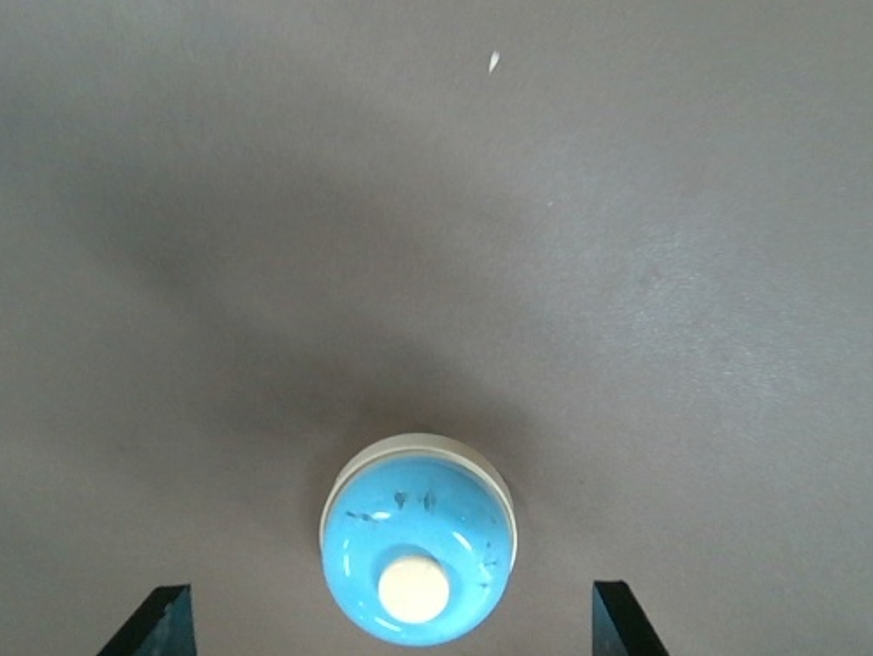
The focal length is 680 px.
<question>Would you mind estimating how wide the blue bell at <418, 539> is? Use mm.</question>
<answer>59 millimeters</answer>
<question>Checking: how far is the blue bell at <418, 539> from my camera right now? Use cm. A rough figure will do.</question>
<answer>19 centimeters</answer>
